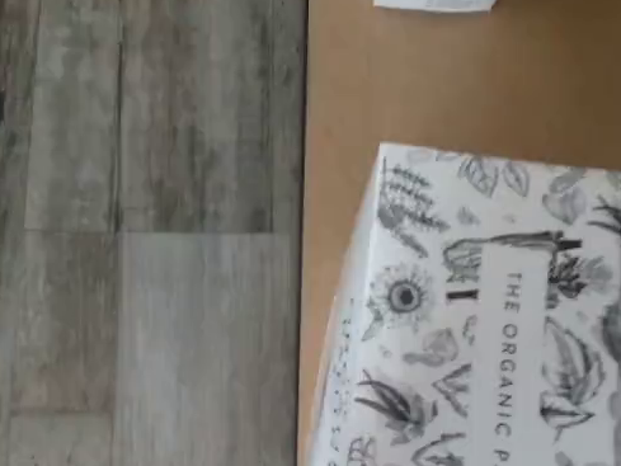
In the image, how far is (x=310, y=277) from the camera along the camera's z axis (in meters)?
0.352

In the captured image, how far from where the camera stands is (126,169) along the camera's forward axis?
0.432 metres

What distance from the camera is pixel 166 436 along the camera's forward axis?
409mm

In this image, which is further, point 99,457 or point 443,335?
point 99,457

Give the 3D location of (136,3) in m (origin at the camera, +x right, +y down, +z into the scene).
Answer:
(-0.101, -0.134, 0.449)

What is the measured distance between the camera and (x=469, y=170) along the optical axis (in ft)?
0.564

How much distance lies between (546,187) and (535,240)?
0.013 meters

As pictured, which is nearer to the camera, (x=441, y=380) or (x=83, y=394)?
(x=441, y=380)

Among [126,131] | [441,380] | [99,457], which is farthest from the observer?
[126,131]

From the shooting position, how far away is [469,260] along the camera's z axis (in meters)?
0.167

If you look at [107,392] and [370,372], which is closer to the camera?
[370,372]

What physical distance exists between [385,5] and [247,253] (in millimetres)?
152

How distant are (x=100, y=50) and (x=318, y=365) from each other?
230 millimetres

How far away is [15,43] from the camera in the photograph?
44.3 centimetres

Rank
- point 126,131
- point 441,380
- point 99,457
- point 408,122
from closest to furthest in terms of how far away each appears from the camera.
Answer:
point 441,380 → point 408,122 → point 99,457 → point 126,131

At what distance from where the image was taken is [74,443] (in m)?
0.407

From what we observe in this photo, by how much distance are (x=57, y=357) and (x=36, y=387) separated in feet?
0.061

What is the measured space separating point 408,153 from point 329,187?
0.606 ft

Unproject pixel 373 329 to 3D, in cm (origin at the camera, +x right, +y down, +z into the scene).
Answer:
(1.4, 2.1, 16.7)

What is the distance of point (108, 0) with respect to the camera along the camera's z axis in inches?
17.69

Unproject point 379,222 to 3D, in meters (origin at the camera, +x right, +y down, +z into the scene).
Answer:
(0.015, -0.002, 0.171)

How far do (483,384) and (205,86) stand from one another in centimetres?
32.0

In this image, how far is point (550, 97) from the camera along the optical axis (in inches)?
14.39
